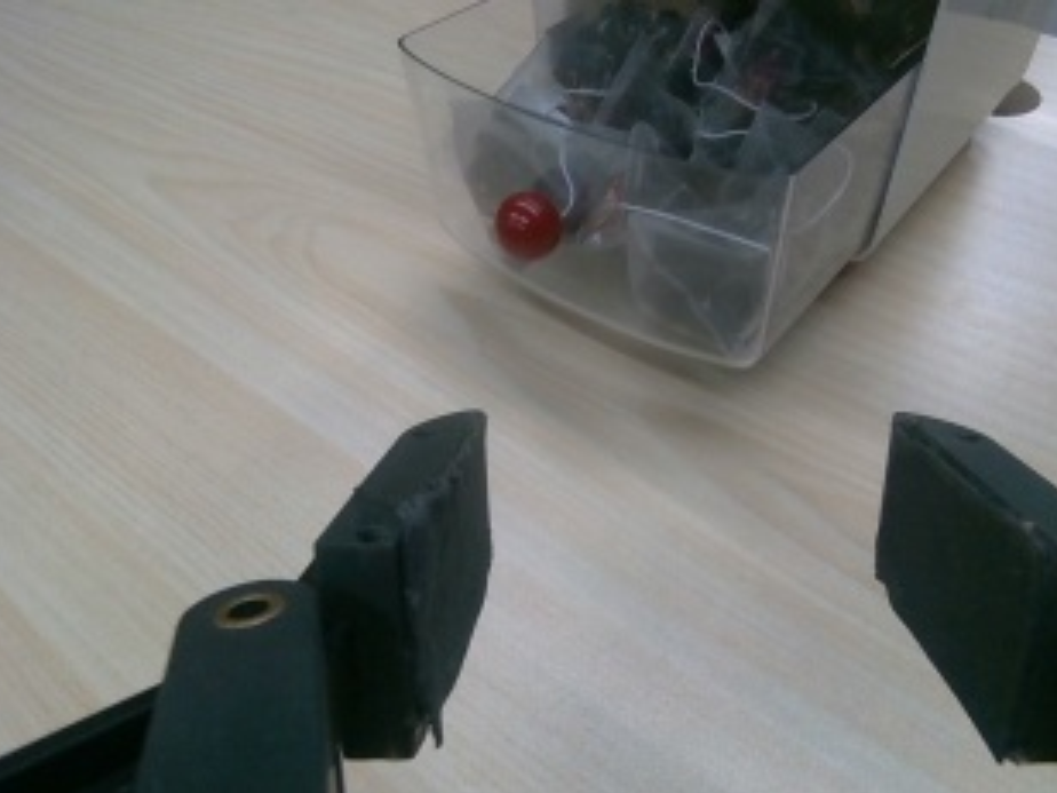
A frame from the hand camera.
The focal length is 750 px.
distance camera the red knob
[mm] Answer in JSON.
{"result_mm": 184}

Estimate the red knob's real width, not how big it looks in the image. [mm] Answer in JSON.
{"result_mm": 16}

